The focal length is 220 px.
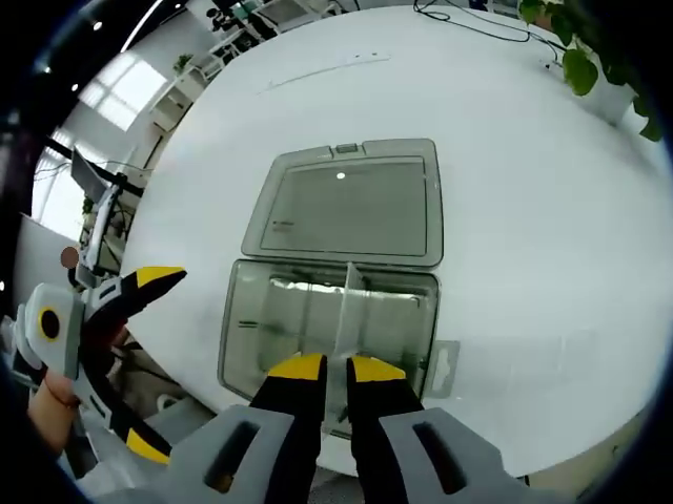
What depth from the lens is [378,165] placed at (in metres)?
0.186

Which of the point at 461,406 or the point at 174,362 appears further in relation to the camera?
the point at 174,362

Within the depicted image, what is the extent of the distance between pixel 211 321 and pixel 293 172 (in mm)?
201

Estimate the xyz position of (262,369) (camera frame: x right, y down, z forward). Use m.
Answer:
(-0.075, 0.113, 0.193)

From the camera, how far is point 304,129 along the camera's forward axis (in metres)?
0.266

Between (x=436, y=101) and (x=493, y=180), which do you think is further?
(x=436, y=101)

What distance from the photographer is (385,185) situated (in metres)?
0.177

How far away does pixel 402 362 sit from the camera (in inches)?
6.04

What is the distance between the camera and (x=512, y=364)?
120 mm

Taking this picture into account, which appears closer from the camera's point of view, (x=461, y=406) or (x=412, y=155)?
(x=461, y=406)

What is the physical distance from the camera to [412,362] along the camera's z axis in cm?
15.0

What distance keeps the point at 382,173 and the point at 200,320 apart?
27.6 centimetres

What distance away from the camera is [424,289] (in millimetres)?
163

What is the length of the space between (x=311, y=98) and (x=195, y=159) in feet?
0.943

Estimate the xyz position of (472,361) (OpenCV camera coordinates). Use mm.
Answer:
(105, 82, 135)

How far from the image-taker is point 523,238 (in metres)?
0.142

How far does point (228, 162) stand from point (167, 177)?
11.22 inches
